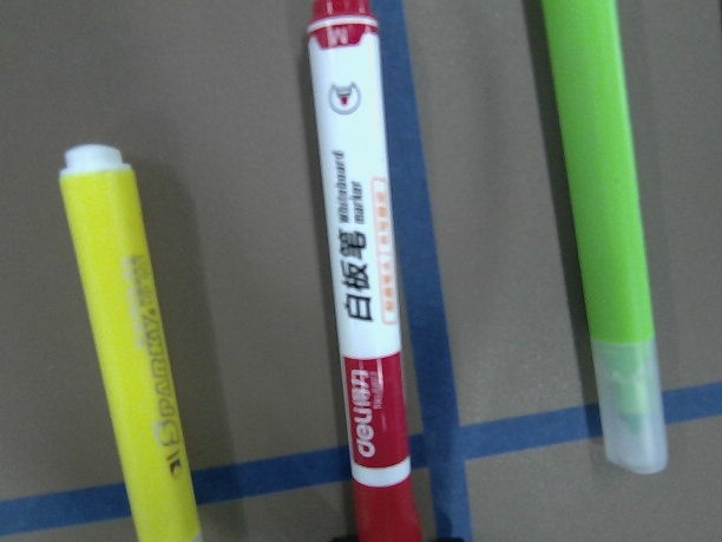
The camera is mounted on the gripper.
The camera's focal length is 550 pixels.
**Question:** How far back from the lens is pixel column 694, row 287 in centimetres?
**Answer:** ~14.9 cm

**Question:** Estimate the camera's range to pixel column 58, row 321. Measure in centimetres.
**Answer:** ~13.8 cm

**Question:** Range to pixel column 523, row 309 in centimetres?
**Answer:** ~14.6 cm

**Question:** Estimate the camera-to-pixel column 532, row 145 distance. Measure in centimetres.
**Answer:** ~13.9 cm

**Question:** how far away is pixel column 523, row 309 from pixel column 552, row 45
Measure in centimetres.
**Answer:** ~6.6 cm

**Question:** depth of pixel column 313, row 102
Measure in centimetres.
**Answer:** ~13.4 cm

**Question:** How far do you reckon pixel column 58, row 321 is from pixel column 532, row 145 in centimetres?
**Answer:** ~12.8 cm

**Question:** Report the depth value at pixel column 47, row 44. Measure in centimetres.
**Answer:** ~12.7 cm

